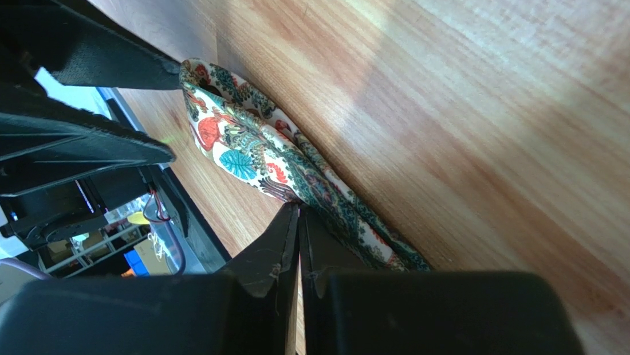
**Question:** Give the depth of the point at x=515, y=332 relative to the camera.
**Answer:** Approx. 32 mm

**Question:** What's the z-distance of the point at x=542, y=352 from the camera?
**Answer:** Approx. 31 mm

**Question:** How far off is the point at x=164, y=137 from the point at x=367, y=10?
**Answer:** Approx. 288 mm

